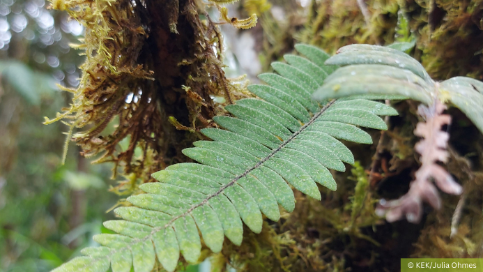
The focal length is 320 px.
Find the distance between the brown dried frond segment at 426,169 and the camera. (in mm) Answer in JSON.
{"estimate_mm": 109}
